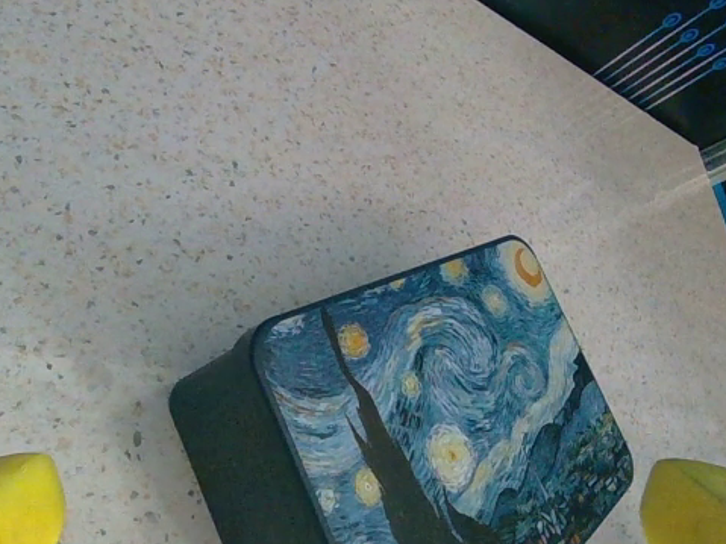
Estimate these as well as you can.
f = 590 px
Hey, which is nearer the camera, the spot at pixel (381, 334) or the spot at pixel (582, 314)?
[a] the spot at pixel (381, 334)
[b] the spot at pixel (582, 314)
[a] the spot at pixel (381, 334)
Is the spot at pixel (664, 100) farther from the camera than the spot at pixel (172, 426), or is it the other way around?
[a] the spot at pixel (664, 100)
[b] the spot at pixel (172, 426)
[a] the spot at pixel (664, 100)
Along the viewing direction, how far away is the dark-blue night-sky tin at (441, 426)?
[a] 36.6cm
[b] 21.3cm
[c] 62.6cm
[b] 21.3cm
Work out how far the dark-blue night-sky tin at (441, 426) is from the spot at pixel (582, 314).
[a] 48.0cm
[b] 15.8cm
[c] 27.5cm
[c] 27.5cm
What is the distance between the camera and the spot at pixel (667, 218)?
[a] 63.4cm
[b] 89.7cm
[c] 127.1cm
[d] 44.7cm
[a] 63.4cm
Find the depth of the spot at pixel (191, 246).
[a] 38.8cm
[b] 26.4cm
[b] 26.4cm
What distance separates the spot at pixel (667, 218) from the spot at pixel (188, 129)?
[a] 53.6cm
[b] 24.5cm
[a] 53.6cm
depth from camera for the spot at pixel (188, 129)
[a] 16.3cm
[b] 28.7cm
[b] 28.7cm
